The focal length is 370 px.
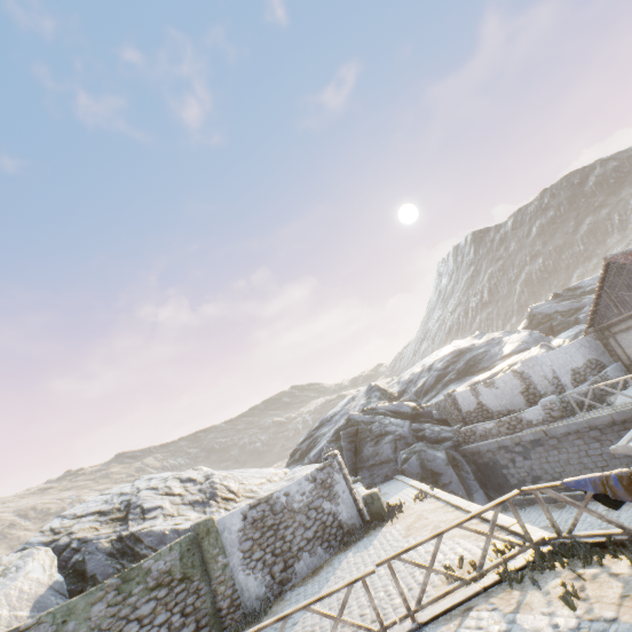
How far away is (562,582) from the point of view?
20.3 feet

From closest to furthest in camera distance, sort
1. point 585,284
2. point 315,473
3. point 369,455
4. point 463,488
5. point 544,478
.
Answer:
point 315,473, point 544,478, point 463,488, point 369,455, point 585,284

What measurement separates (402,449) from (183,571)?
50.3 feet

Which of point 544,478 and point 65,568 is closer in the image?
point 65,568

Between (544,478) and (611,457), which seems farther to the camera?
(544,478)

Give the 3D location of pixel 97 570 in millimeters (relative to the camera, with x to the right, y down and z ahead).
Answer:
(-7354, 8651, 12393)

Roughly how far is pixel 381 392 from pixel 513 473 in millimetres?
15543

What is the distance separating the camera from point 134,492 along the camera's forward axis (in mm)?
21071

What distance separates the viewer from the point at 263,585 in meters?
11.9

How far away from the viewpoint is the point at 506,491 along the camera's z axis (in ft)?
64.7

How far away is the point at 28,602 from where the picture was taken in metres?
11.2

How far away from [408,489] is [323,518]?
590 centimetres

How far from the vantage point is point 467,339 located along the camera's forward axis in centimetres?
3928

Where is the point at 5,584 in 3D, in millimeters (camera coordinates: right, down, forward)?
(-9553, 8304, 11316)

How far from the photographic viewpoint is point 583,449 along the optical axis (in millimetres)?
16211

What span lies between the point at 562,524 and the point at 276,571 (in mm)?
11983

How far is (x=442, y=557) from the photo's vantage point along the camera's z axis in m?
9.38

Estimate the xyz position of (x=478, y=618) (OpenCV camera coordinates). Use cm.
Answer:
(289, 542, 646)

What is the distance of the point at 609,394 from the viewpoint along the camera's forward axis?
17716mm

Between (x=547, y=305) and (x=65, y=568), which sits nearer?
(x=65, y=568)

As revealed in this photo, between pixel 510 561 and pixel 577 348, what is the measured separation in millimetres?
16140

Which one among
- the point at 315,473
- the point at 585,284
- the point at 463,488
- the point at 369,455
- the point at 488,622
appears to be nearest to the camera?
the point at 488,622

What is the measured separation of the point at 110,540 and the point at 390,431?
53.6 feet
